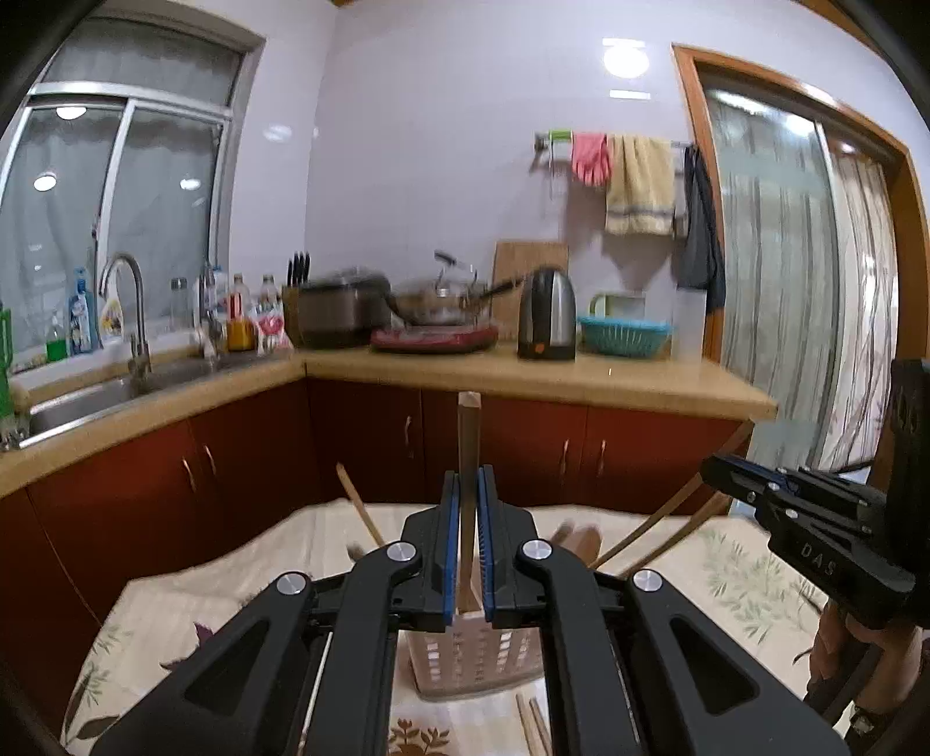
Output the position of the kettle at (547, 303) relative to the camera: x, y, z in m, axes x right, y forward, z up.
Answer: (0.184, 0.792, 0.202)
